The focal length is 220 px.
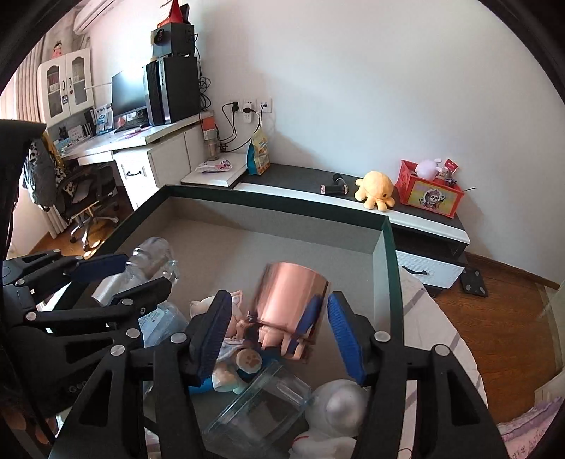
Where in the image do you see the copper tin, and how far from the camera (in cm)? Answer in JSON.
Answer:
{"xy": [288, 300], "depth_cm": 9.6}

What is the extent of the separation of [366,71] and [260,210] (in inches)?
39.78

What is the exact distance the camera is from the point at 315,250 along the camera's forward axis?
241 millimetres

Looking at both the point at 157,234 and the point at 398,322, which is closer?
the point at 398,322

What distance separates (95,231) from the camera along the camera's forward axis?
4.511 feet

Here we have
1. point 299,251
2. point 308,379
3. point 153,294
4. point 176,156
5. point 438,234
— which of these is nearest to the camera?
point 153,294

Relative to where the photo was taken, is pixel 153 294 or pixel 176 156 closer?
pixel 153 294

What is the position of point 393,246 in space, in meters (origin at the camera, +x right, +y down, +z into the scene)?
(0.100, 0.004, 0.170)

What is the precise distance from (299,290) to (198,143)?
3.904 ft

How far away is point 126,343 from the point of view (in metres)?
0.068

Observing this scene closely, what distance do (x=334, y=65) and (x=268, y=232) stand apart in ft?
3.309

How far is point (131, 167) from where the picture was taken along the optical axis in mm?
822

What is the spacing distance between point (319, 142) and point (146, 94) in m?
0.949

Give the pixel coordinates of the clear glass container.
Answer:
(258, 410)

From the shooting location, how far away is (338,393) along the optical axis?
101mm

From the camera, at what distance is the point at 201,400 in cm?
12.3

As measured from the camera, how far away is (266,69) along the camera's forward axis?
85.1 centimetres

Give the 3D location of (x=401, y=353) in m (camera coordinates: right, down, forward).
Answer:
(0.046, 0.041, 0.064)

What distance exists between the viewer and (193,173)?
3.436 ft
